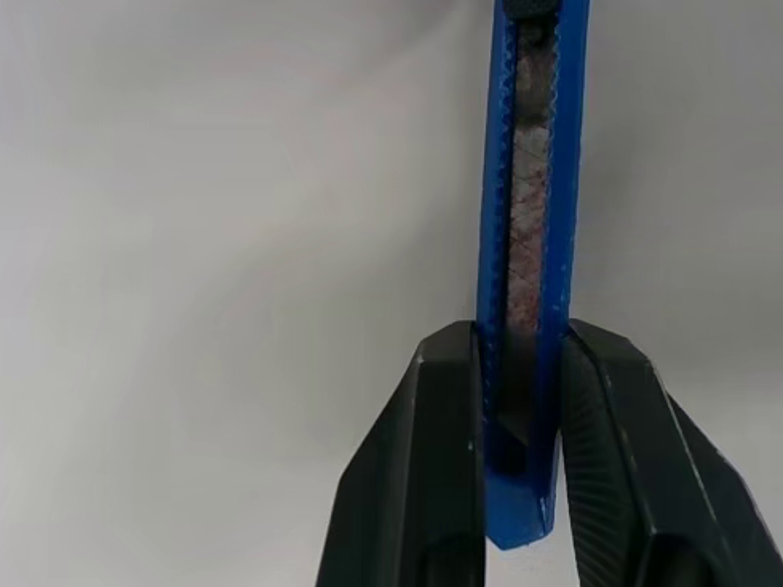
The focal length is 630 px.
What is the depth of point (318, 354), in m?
0.106
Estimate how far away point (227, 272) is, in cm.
10.7
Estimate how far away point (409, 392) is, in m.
0.074
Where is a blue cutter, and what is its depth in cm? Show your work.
Location: (532, 151)
Edge pixels: (482, 224), (574, 231)
Size in the image = sqrt((574 - 482)^2 + (231 - 224)^2) = 92 px
Actual size: about 1.3 cm
Depth = focal length * actual size / size in the image = 630 * 1.3 / 92 = 8.9 cm
